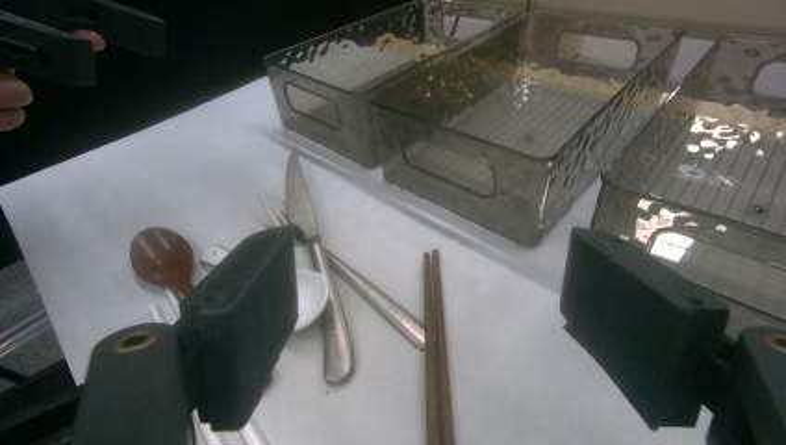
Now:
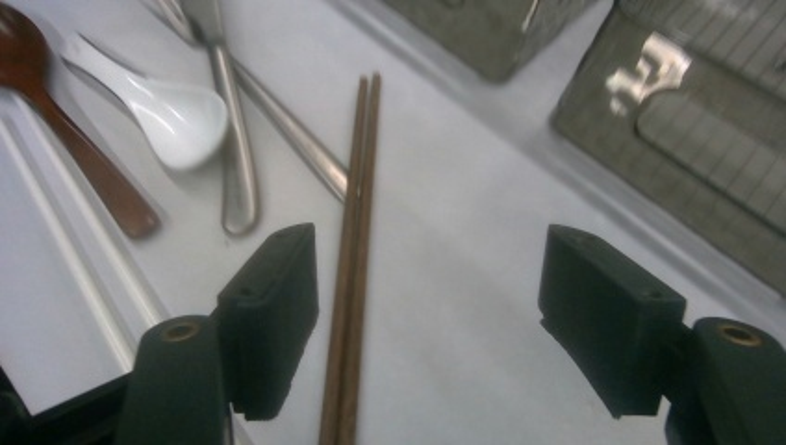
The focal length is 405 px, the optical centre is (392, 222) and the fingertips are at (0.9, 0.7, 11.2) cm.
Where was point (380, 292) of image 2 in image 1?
[468, 425]
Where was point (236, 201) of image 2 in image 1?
[335, 354]
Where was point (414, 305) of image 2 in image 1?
[500, 435]
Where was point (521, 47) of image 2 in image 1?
[543, 219]
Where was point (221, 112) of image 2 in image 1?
[324, 285]
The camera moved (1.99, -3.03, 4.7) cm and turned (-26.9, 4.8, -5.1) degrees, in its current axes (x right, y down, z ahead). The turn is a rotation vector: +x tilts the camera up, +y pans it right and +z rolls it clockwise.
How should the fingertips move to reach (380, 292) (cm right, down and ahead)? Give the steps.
In image 1: (468, 425)
Lens distortion: small
With the camera's turn undone = (468, 425) rotated by (26.9, -4.8, 5.1) degrees = (418, 223)
Disparity in y = 223 - 292 = -69 px
Pixels from centre = 223 - 222 = 1 px
Depth = (focal length * move down - pixels from centre * move ahead) / disparity = (405 * (-3.03) - 1 * 4.7) / (-69) = (-1227.15 - 4.7) / (-69) = -1231.85 / (-69) = 17.9 cm
Right of the camera = (x - centre x) * depth / focal length = (380 - 392) * 17.9 / 405 = -0.5 cm
Down from the camera = (y - centre y) * depth / focal length = (292 - 222) * 17.9 / 405 = 3.1 cm
Offset = (right, down, depth) - fingertips = (-0.5, 3.1, 17.9) - (0.9, 0.7, 11.2) = (-1.4, 2.4, 6.7) cm
Would closing now pinch that exact spot? no
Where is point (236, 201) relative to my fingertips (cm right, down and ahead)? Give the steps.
In image 1: (335, 354)
Lens distortion: small
With the camera's turn undone = (335, 354) rotated by (26.9, -4.8, 5.1) degrees = (299, 153)
Disparity in x = 299 - 236 = 63 px
Pixels from centre = 299 - 392 = -93 px
Depth = (focal length * move right - pixels from centre * move ahead) / disparity = (405 * 1.99 - (-93) * 4.7) / 63 = (805.95 - (-437.1)) / 63 = 1243.05 / 63 = 19.7 cm
Right of the camera = (x - centre x) * depth / focal length = (236 - 392) * 19.7 / 405 = -7.6 cm
Down from the camera = (y - centre y) * depth / focal length = (201 - 222) * 19.7 / 405 = -1.0 cm
Offset = (right, down, depth) - fingertips = (-7.6, -1.0, 19.7) - (0.9, 0.7, 11.2) = (-8.5, -1.7, 8.5) cm
Would closing now pinch that exact spot? no
